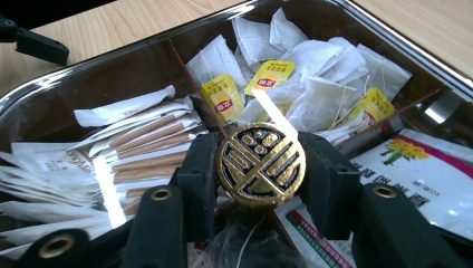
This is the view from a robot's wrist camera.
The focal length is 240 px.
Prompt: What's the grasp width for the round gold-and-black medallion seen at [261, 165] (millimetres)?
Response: 31

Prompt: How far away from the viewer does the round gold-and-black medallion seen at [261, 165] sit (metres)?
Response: 0.086

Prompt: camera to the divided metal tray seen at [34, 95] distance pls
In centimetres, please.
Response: 15.2

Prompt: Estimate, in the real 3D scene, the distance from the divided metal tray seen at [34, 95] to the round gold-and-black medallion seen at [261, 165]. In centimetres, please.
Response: 15.6

